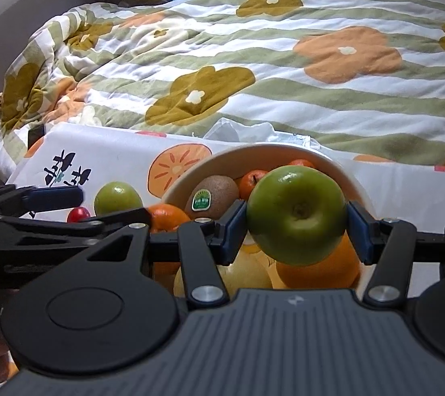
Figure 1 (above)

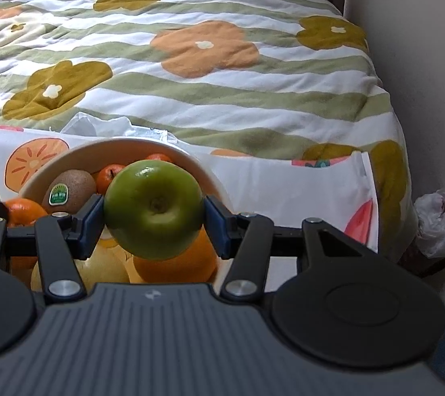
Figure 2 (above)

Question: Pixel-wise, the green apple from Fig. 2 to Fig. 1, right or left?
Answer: right

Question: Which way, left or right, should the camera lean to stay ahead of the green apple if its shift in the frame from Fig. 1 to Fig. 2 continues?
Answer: left

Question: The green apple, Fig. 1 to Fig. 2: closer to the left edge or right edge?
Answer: left edge

